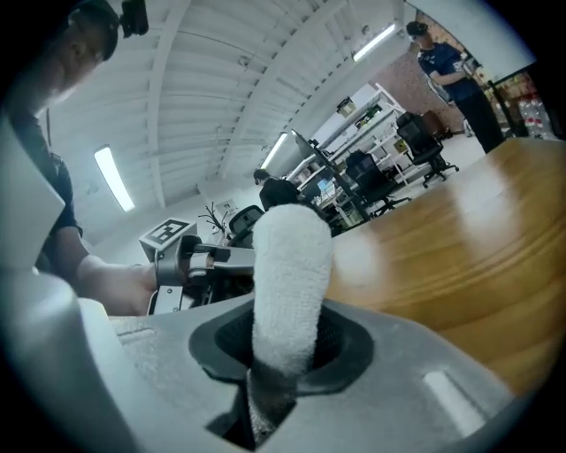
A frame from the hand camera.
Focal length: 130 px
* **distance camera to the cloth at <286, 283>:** 7 centimeters
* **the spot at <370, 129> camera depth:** 227 centimeters
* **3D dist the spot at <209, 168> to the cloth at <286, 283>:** 341 centimeters
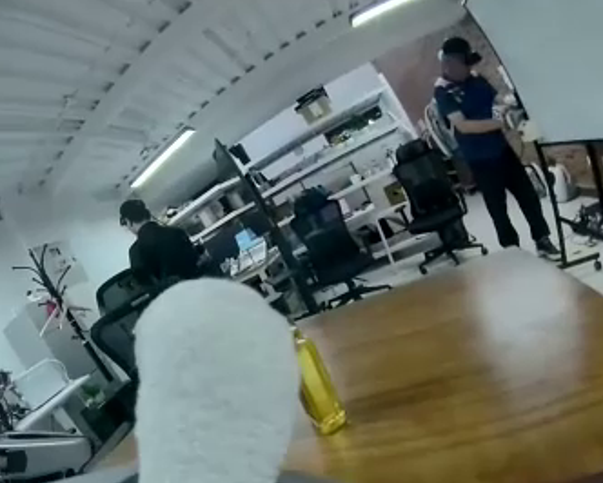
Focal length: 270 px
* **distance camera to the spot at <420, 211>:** 298 centimeters
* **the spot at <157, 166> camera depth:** 327 centimeters
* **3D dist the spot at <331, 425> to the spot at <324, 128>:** 368 centimeters
